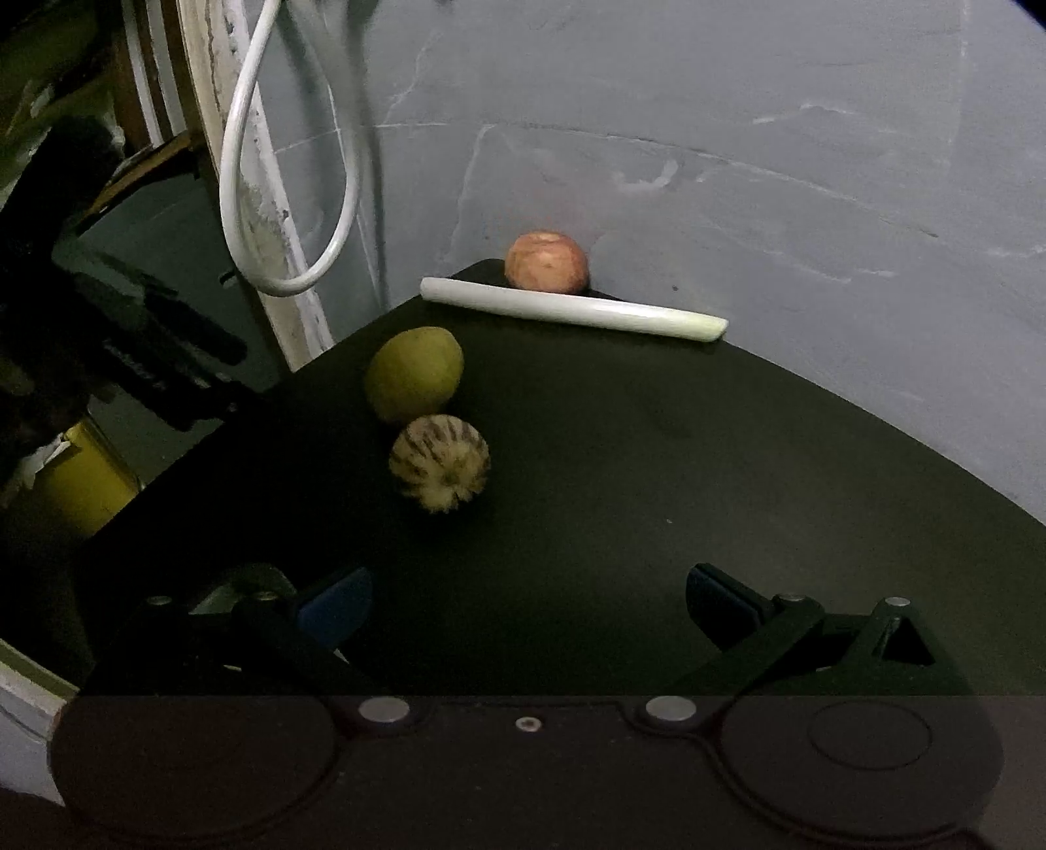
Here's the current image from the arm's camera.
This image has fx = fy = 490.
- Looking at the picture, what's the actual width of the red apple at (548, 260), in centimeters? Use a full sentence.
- Side to side, the width of the red apple at (548, 260) is about 6.8 cm.
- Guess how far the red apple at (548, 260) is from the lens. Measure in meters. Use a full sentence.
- The distance from the camera to the red apple at (548, 260) is 0.366 m.
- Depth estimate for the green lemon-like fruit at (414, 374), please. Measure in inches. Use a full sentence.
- The green lemon-like fruit at (414, 374) is at a depth of 11.0 in.
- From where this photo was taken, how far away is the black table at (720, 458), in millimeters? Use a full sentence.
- The black table at (720, 458) lies at roughly 281 mm from the camera.
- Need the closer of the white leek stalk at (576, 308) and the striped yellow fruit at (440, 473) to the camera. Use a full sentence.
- Looking at the white leek stalk at (576, 308) and the striped yellow fruit at (440, 473), what sits nearer the lens is the striped yellow fruit.
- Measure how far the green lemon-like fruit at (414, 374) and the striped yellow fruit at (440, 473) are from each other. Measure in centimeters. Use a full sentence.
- Measured point to point, the green lemon-like fruit at (414, 374) and the striped yellow fruit at (440, 473) are 7.5 cm apart.
